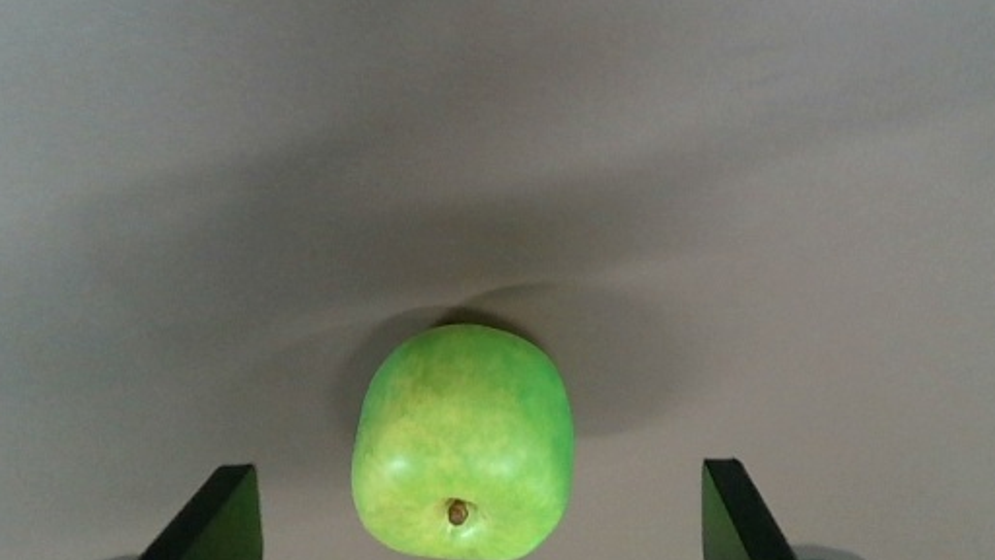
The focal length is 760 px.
The arm's lateral step to align the jaws with the green apple is 0.010 m left.
